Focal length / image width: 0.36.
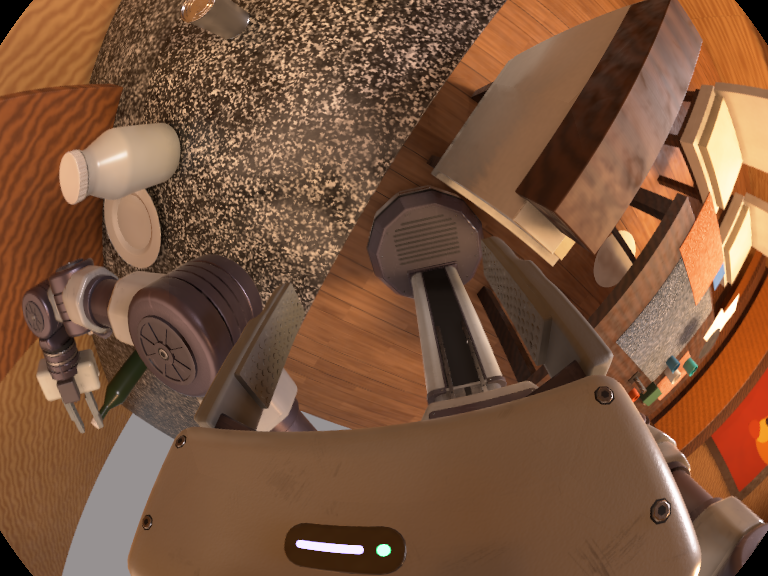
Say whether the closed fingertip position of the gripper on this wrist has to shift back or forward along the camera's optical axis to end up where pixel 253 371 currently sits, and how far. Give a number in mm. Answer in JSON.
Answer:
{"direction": "back", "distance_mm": 50}

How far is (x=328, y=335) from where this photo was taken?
5.694 ft

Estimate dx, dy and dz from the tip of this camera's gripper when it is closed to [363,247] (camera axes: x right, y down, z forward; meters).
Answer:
(-0.109, -0.208, 1.280)

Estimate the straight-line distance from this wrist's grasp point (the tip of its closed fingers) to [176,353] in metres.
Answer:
0.155

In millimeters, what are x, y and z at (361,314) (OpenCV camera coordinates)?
(-136, 160, 1645)

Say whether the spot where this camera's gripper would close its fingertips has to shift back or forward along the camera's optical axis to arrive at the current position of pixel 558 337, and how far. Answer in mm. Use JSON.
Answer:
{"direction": "back", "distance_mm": 76}

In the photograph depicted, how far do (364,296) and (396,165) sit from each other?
75.1 cm

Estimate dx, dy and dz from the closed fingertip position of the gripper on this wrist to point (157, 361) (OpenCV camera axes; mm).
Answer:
(-175, 61, 8)

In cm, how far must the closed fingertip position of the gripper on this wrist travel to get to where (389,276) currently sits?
108.2

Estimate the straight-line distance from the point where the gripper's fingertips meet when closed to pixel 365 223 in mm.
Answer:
1258

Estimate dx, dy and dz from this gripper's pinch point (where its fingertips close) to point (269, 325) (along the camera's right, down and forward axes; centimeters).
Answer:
(-5.4, 2.2, -2.9)

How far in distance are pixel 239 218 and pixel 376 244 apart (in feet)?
2.526

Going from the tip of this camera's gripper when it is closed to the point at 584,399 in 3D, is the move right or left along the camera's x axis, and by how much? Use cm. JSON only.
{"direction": "right", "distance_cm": 3.4}

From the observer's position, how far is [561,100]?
0.262 meters

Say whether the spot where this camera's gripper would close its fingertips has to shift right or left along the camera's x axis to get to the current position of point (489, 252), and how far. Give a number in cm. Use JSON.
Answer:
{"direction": "right", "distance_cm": 4.9}

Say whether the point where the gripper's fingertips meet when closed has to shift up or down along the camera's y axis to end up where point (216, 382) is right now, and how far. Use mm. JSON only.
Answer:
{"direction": "down", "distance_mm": 40}

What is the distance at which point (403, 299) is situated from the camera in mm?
1587

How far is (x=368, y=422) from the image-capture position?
2.264 metres

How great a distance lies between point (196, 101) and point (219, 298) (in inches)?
16.49

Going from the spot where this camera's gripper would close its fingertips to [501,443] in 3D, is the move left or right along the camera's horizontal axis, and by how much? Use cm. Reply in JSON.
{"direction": "right", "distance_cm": 1.7}
